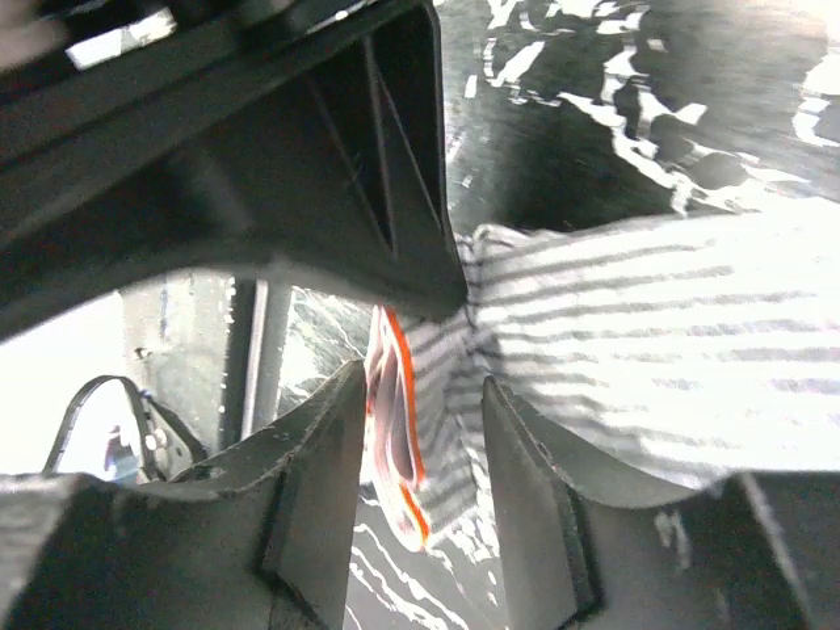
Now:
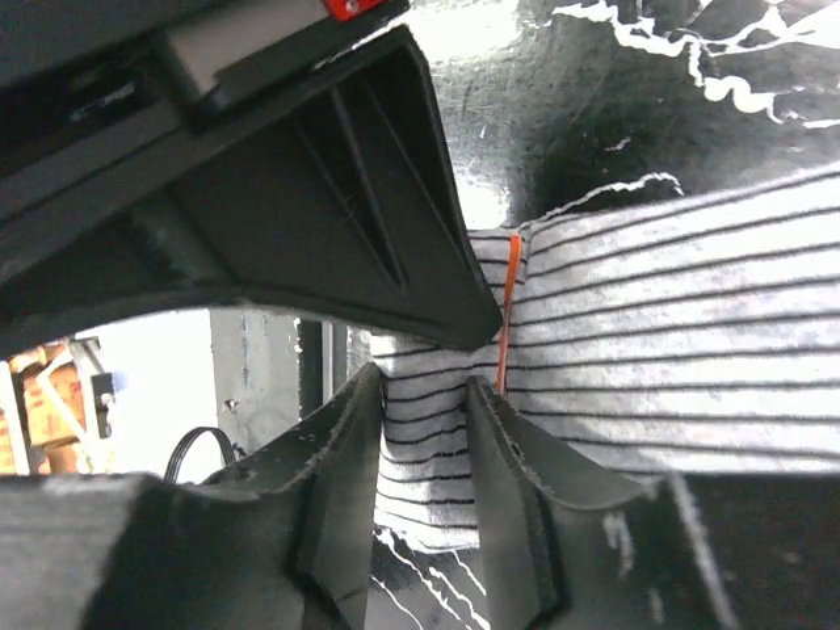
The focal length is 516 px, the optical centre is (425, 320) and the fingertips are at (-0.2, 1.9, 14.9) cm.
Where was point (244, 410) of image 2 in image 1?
[158, 361]
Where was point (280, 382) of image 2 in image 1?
[203, 345]
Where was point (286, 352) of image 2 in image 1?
[214, 317]
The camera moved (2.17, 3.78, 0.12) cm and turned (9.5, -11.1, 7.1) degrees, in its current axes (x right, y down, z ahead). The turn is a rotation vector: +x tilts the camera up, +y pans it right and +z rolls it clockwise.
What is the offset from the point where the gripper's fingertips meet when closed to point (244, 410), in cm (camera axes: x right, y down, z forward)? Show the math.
In image 1: (158, 361)
Lens distortion: small
Without the rotation = (158, 361) rotated by (-9.5, 11.1, -7.1) degrees = (280, 468)
Parallax in y = 468 - 410 = 58 px
Pixels from centre = 468 - 320 = 148 px
Depth = (focal length * move down - pixels from centre * move ahead) / parallax = (516 * 3.78 - 148 * 0.12) / 58 = (1950.48 - 17.76) / 58 = 1932.72 / 58 = 33.3 cm
Right of the camera = (x - centre x) * depth / focal length = (244 - 425) * 33.3 / 516 = -11.7 cm
Down from the camera = (y - centre y) * depth / focal length = (410 - 320) * 33.3 / 516 = 5.8 cm
Offset = (right, down, depth) - fingertips = (-11.7, 5.8, 33.3) - (-0.2, 1.9, 14.9) = (-11.5, 3.9, 18.4) cm
Between the fingers? no
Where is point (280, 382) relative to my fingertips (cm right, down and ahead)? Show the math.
In image 1: (203, 345)
Lens distortion: small
Without the rotation = (203, 345) rotated by (-9.5, 11.1, -7.1) degrees = (319, 449)
Parallax in y = 449 - 382 = 67 px
Pixels from centre = 449 - 320 = 129 px
Depth = (focal length * move down - pixels from centre * move ahead) / parallax = (516 * 3.78 - 129 * 0.12) / 67 = (1950.48 - 15.48) / 67 = 1935 / 67 = 28.9 cm
Right of the camera = (x - centre x) * depth / focal length = (280 - 425) * 28.9 / 516 = -8.1 cm
Down from the camera = (y - centre y) * depth / focal length = (382 - 320) * 28.9 / 516 = 3.5 cm
Offset = (right, down, depth) - fingertips = (-8.1, 3.5, 28.9) - (-0.2, 1.9, 14.9) = (-7.9, 1.6, 14.0) cm
Between the fingers? no
